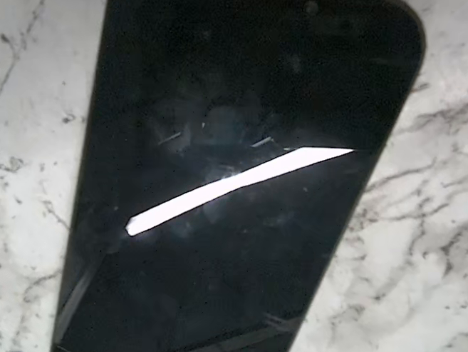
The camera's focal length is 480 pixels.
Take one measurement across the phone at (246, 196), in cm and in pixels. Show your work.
True size ≈ 7.5 cm
Edge pixels: (84, 143), (344, 229)
Apparent size = √((344 - 84)² + (229 - 143)²) = 274 px
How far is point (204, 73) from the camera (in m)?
0.118
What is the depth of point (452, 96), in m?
0.123
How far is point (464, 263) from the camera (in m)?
0.143
